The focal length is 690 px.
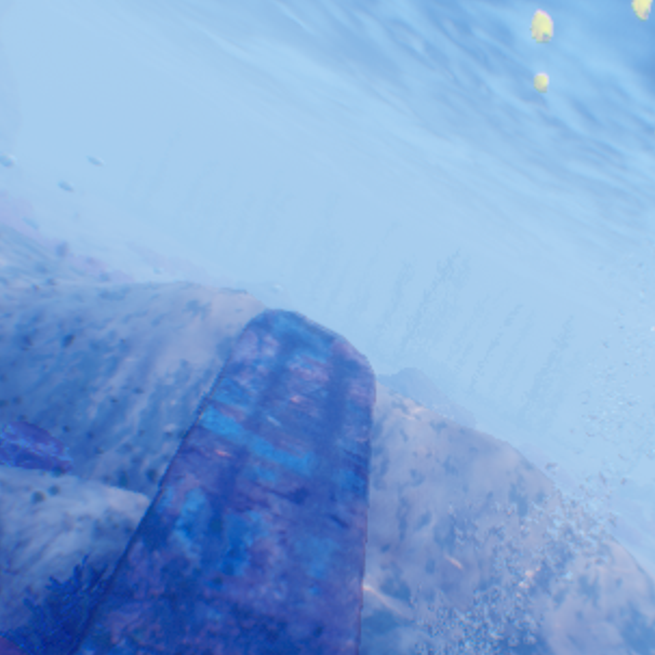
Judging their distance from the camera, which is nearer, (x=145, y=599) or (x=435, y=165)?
(x=145, y=599)

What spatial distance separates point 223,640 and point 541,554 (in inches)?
206

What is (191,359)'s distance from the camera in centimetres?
1127

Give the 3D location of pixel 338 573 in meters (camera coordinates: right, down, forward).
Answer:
(0.14, 2.63, 7.17)

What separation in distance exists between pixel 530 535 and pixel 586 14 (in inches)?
518

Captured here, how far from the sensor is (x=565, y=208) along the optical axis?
3794 centimetres

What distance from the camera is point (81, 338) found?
38.0ft

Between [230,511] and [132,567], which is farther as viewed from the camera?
[230,511]

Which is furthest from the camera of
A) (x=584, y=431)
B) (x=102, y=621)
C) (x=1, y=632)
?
(x=584, y=431)

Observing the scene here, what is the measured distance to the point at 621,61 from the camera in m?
17.9

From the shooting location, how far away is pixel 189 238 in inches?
2225

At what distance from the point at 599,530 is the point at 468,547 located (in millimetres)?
2761

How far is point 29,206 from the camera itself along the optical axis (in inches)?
1223

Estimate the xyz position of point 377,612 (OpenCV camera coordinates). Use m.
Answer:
(0.62, 3.42, 7.98)

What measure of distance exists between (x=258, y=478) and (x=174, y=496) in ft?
2.95

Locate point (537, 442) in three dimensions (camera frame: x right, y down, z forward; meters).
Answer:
(12.96, 7.11, 40.44)

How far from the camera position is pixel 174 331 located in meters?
11.6

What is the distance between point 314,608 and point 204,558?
1196 mm

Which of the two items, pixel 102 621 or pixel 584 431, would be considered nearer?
pixel 102 621

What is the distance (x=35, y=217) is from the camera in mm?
31505

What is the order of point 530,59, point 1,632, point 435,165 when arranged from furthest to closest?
1. point 435,165
2. point 530,59
3. point 1,632

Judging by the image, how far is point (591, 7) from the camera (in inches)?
643

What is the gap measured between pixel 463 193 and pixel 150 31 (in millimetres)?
26488
